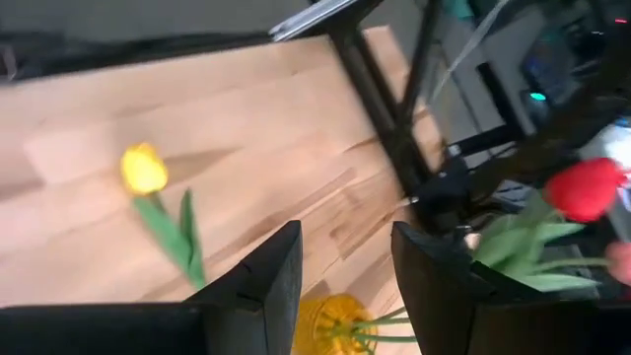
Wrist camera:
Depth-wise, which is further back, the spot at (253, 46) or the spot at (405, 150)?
spot at (405, 150)

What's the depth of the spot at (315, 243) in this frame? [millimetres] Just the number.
411

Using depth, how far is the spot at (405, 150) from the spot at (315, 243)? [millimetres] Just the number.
222

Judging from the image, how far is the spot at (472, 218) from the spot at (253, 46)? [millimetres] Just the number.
403

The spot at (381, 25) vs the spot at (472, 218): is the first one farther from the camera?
yes

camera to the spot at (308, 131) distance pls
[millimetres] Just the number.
453

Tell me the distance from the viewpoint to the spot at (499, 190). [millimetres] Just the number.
432

